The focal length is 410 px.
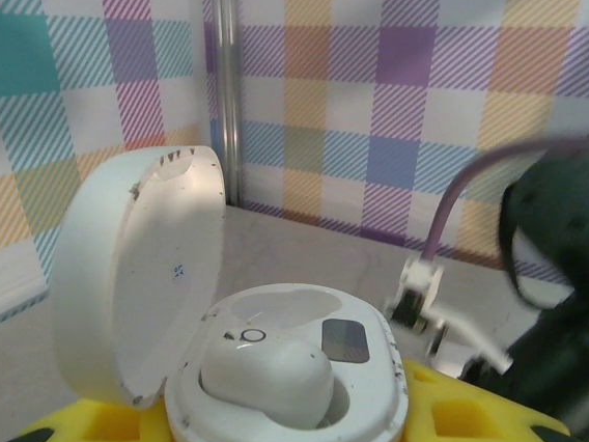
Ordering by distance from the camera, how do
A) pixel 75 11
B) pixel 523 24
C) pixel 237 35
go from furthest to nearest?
pixel 237 35
pixel 523 24
pixel 75 11

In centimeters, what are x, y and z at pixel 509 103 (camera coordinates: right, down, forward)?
(32.3, -17.6, 61.7)

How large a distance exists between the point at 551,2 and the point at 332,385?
2.223 ft

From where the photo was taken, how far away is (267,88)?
0.796 metres

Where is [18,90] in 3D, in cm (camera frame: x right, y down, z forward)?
(-33.3, -15.7, 48.3)

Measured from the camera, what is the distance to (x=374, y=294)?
0.561m

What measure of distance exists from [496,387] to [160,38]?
2.209ft

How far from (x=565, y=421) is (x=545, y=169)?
121 mm

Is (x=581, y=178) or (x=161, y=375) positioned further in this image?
(x=581, y=178)

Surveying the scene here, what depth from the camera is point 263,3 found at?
737 mm

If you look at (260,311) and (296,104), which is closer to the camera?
(260,311)

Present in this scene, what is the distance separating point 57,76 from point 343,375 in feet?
1.954

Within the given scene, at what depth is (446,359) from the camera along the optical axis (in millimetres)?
421

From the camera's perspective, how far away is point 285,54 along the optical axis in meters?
0.753

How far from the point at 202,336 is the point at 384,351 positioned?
3.3 centimetres

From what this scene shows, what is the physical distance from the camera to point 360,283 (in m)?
0.586

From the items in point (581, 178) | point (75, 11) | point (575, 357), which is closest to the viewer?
point (581, 178)

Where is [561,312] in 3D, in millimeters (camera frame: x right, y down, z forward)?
(141, 49, 215)

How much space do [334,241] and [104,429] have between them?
0.653m

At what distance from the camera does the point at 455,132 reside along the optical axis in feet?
2.184

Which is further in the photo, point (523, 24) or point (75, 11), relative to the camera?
point (523, 24)

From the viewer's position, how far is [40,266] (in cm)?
54.6

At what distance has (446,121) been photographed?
66.8 centimetres
